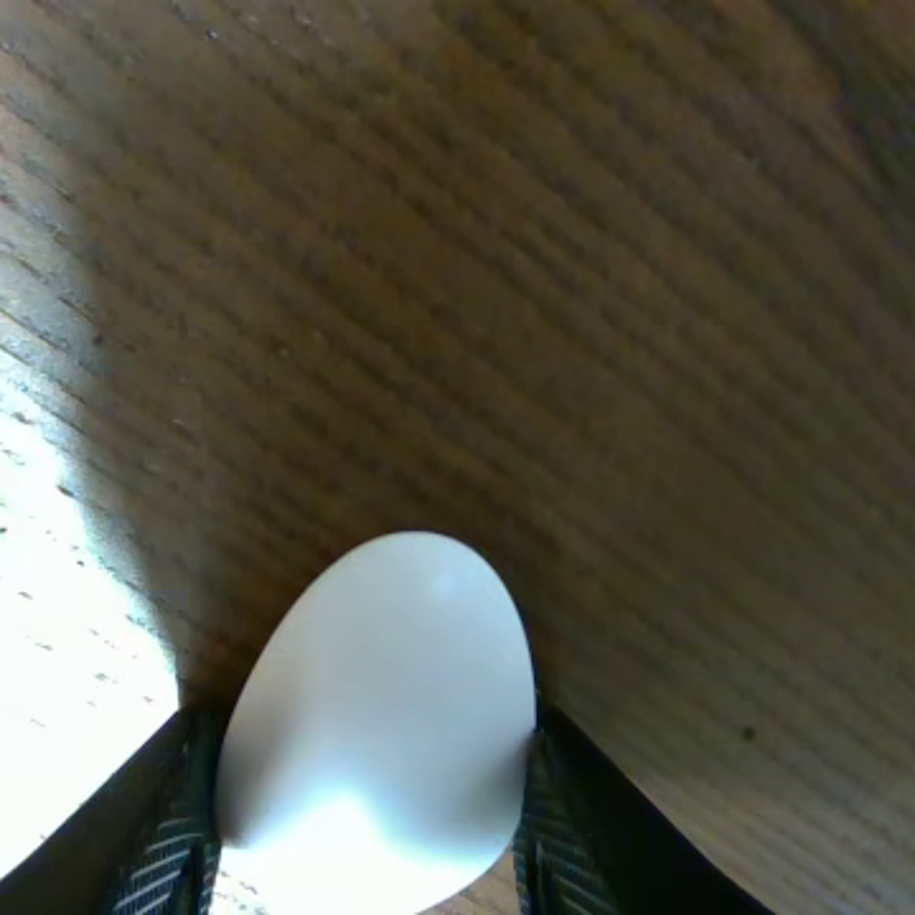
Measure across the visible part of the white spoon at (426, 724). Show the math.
Actual span ≈ 3.2 cm
Endpoints: (232, 724), (535, 724)
Span in the image = 535 − 232 = 303 px
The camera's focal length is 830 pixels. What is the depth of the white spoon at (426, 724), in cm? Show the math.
Distance = focal length × actual span ÷ span in the image = 830 × 3.2 ÷ 303 = 8.8 cm
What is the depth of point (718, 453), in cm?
8.2
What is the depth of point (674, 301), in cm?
7.5
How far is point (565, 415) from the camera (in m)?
0.080
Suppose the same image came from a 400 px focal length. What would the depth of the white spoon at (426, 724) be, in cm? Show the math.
Distance = focal length × actual span ÷ span in the image = 400 × 3.2 ÷ 303 = 4.2 cm
